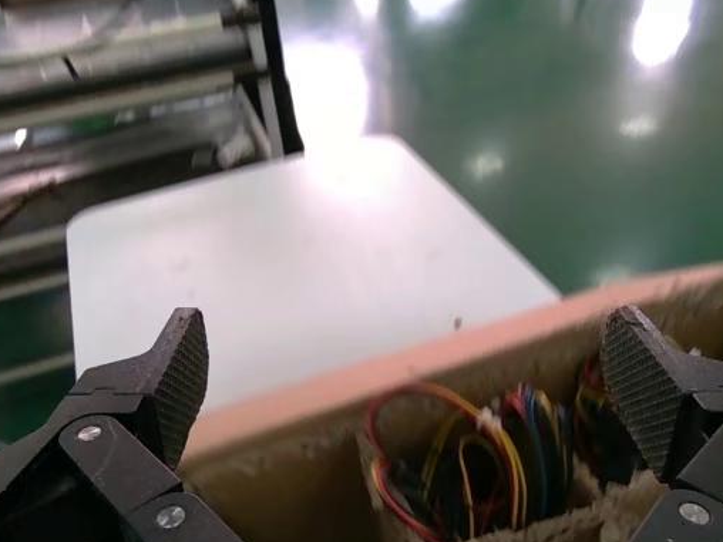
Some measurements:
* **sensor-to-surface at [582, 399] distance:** 14 inches.
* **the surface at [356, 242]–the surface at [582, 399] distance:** 21 inches.
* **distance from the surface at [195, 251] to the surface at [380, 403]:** 24 inches.
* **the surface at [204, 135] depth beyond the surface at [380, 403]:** 54 inches.
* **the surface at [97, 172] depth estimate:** 63 inches.
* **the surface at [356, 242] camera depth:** 34 inches.
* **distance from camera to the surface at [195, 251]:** 34 inches.
